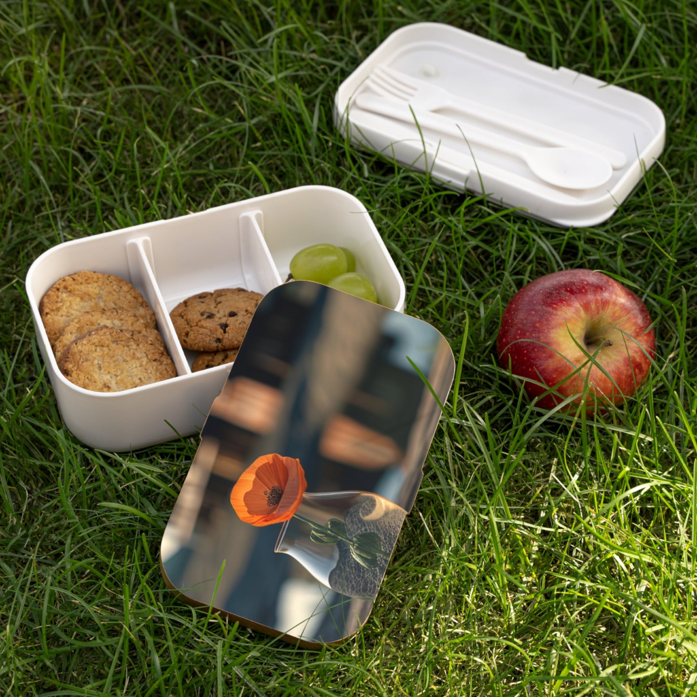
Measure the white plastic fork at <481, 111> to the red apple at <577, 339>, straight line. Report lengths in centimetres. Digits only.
18

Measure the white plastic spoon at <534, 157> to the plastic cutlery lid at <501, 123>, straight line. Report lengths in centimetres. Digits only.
3

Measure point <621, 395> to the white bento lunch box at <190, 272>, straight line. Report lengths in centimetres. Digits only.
23

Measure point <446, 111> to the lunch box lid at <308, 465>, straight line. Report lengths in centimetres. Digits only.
26

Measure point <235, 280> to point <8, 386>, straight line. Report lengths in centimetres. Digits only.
13

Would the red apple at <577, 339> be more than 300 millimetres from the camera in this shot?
yes

